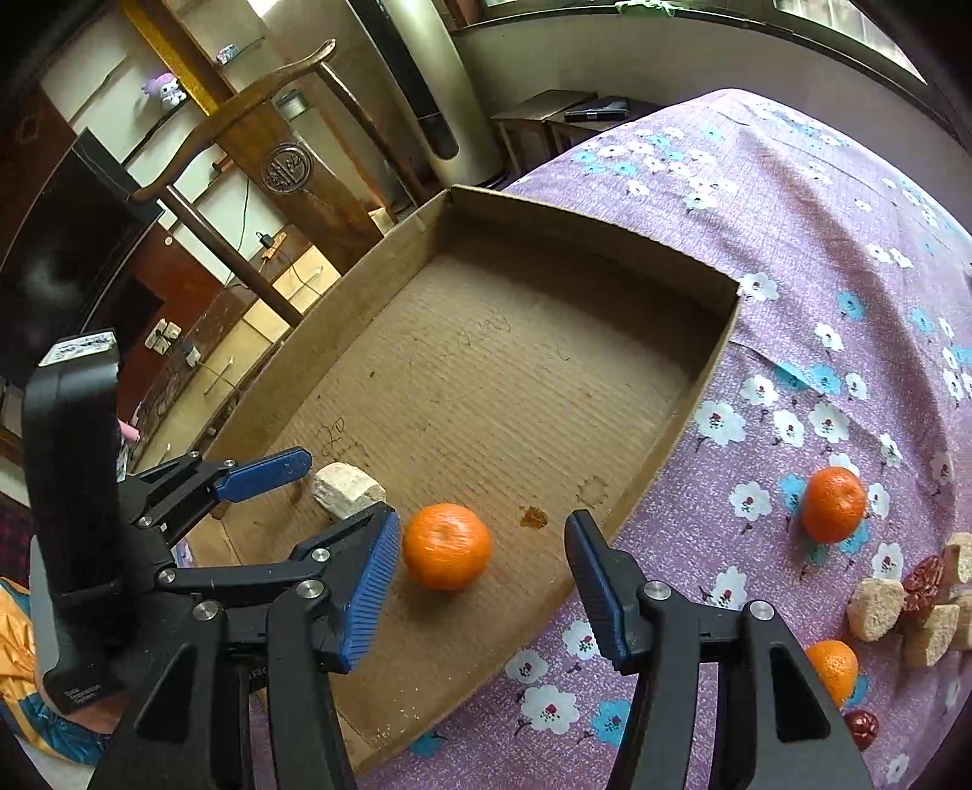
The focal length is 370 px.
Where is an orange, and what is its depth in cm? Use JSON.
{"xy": [447, 547], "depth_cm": 13.9}
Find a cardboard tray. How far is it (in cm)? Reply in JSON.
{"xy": [514, 360], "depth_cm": 19.8}
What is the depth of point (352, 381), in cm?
22.7
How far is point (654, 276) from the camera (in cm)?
17.3
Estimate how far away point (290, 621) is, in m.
0.062
